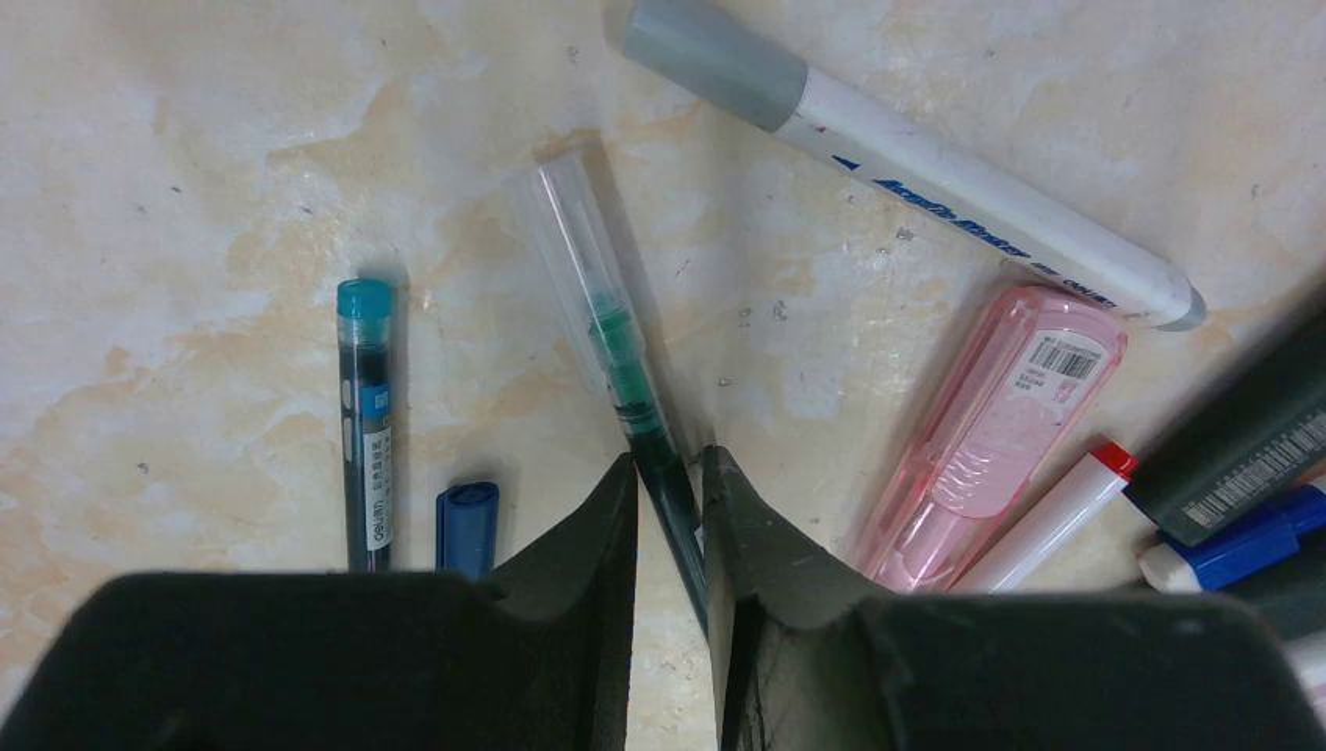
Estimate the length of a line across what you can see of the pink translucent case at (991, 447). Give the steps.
Actual span ≈ 2.4 cm
Edge pixels: (934, 406), (1029, 475)
Span in the image = √((1029 - 934)² + (475 - 406)²) = 117 px
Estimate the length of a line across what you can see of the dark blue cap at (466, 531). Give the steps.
Actual span ≈ 1.3 cm
Edge pixels: (437, 531), (496, 531)
Span in the image = 496 - 437 = 59 px
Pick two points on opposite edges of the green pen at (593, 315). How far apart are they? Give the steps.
Actual span ≈ 9.2 cm
Edge pixels: (543, 163), (674, 560)
Span in the image = √((674 - 543)² + (560 - 163)²) = 418 px
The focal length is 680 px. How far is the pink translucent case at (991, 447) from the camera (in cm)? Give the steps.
Depth = focal length · actual span / span in the image = 680 · 2.4 / 117 = 13.9 cm
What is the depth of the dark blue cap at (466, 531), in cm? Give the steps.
Depth = focal length · actual span / span in the image = 680 · 1.3 / 59 = 15.0 cm
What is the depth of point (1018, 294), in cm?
13.1
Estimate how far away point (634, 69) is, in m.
0.118
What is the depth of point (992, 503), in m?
0.145
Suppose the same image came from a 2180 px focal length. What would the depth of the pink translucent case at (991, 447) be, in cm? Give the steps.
Depth = focal length · actual span / span in the image = 2180 · 2.4 / 117 = 44.7 cm
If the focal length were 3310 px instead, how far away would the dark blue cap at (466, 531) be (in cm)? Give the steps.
Depth = focal length · actual span / span in the image = 3310 · 1.3 / 59 = 72.9 cm
